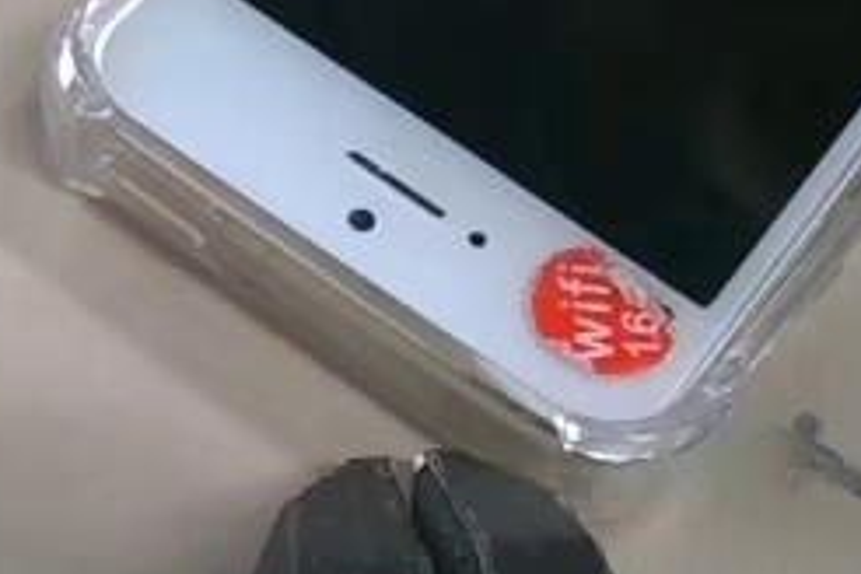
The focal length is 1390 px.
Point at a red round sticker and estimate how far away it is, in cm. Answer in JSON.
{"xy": [603, 320], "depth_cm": 10.6}
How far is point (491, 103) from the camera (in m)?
0.114
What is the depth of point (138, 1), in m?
0.112
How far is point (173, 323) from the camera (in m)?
0.113
